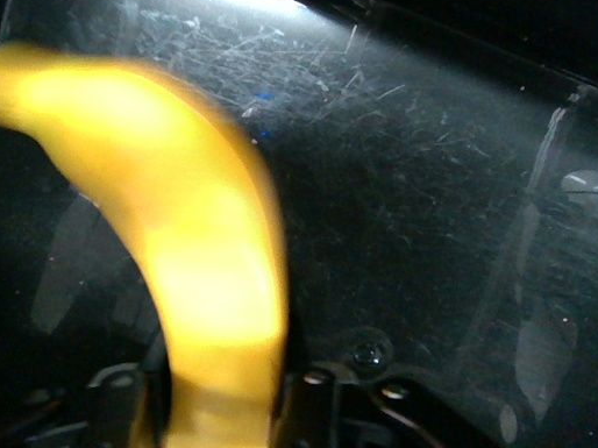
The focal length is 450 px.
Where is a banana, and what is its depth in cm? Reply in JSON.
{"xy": [177, 179], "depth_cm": 11.8}
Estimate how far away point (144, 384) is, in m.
0.12
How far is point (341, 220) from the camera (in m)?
0.15
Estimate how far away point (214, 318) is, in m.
0.12
